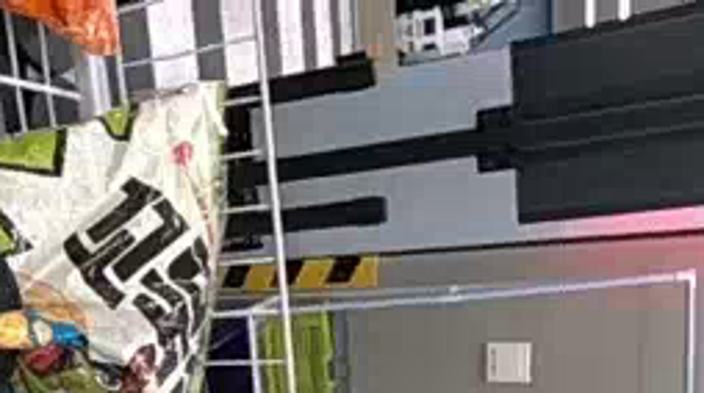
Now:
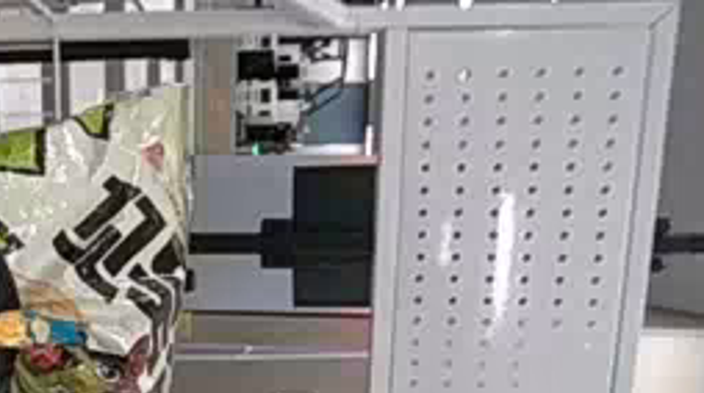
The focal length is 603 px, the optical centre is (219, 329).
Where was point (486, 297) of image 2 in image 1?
out of view
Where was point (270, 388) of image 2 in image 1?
[480, 336]
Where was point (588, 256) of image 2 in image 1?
out of view
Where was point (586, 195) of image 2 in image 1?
out of view
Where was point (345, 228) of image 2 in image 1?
[594, 105]
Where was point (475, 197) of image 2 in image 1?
out of view
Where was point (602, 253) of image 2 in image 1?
out of view
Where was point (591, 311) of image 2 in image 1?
out of view
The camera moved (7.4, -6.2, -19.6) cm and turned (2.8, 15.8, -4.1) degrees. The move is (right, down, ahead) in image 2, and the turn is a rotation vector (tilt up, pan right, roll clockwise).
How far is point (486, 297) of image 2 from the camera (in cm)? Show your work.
Match in image 1: out of view, so can't triangulate
Estimated depth ≈ 44.1 cm
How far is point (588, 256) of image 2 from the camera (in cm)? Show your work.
Match in image 1: out of view, so can't triangulate
Estimated depth ≈ 42.7 cm
